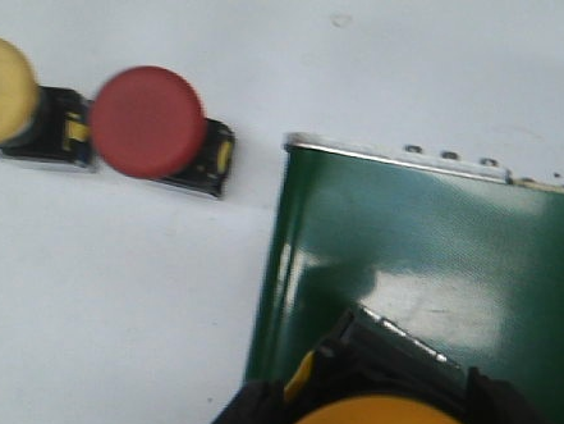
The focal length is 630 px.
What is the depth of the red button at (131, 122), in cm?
21.4
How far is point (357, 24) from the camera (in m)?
0.291
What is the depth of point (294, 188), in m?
0.221
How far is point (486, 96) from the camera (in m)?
0.293
